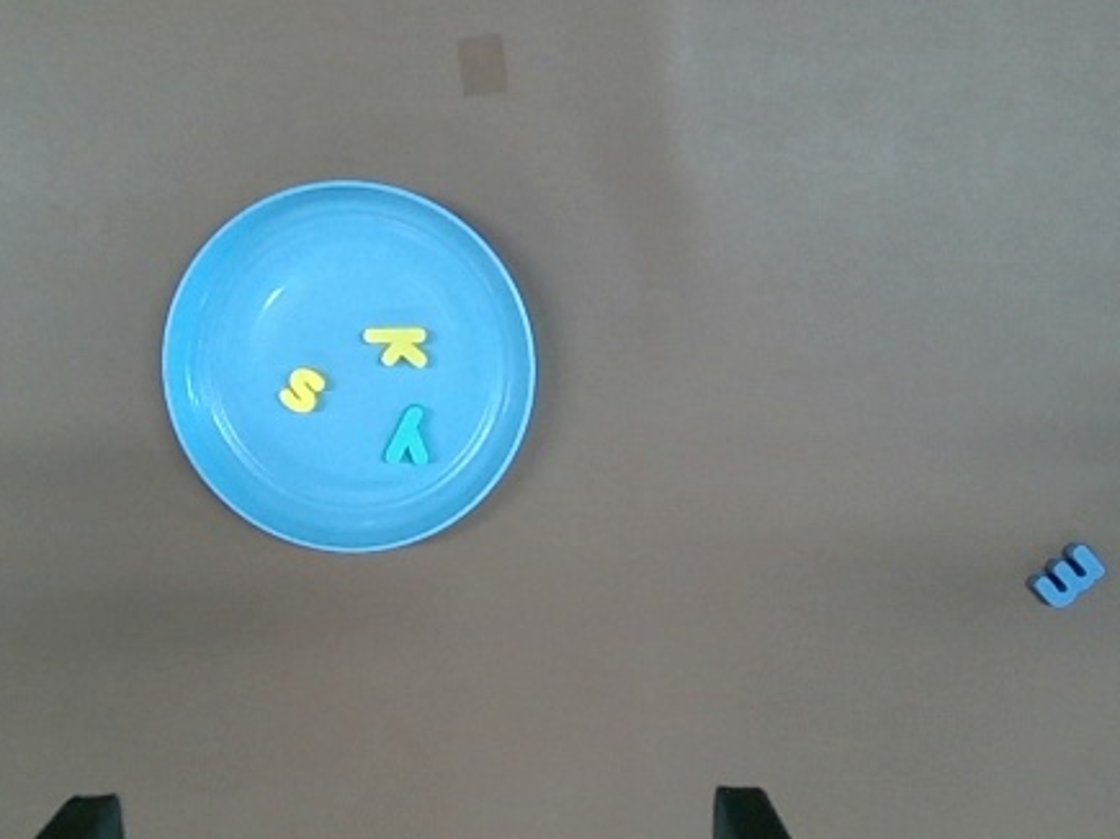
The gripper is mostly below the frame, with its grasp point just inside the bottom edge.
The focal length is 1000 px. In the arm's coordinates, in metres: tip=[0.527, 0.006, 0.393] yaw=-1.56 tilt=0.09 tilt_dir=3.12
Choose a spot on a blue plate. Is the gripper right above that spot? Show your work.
Blue plate: at (351, 351)
Spot straight below the gripper: (470, 418)
Offset right in the image ≈ -0.065 m
Offset up in the image ≈ 0.039 m
Image right, in the arm's axes = (cos(yaw), sin(yaw)) = (cos(-1.56), sin(-1.56)) = (0.011, -1.000)
Image up, in the arm's axes = (-sin(yaw), cos(yaw)) = (1.000, 0.011)
Move = offset right × image right + offset up × image up = -0.065 × (0.011, -1.000) + 0.039 × (1.000, 0.011) = (0.038, 0.065) m
New position = tip + move = (0.527, 0.006) + (0.038, 0.065) = (0.565, 0.071) m
Length of the move = √(0.038² + 0.065²) = 0.075 m
Lined up (within 0.02 m)? 0.075 ≥ 0.02, so no
